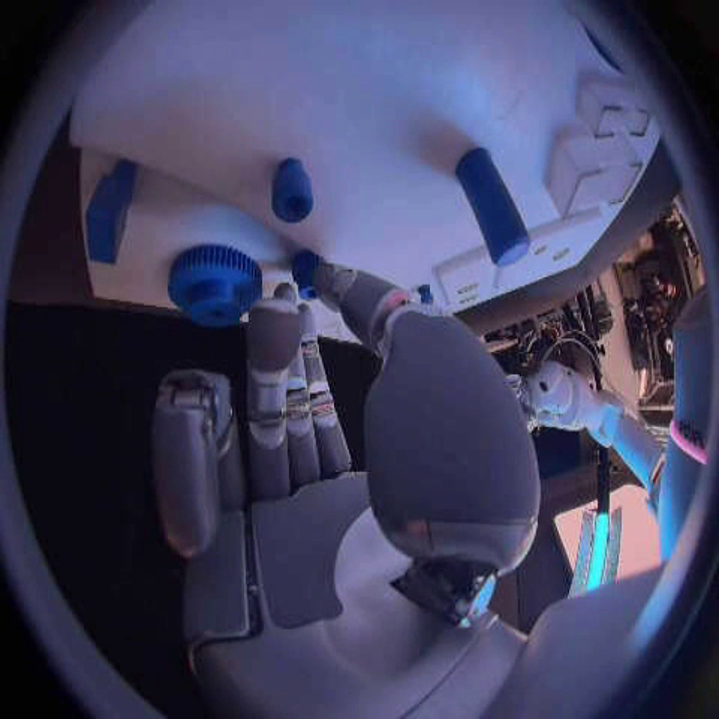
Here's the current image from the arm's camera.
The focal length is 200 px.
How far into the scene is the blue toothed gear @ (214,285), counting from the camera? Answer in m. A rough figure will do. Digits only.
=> 0.10
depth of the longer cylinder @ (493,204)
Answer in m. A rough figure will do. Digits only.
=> 0.05
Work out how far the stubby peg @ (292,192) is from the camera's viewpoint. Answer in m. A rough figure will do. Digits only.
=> 0.05
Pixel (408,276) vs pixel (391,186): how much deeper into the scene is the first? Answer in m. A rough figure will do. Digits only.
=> 0.09
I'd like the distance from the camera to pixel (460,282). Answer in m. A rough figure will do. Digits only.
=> 0.18
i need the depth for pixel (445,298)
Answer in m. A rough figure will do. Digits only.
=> 0.23
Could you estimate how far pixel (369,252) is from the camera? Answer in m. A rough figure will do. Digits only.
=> 0.12
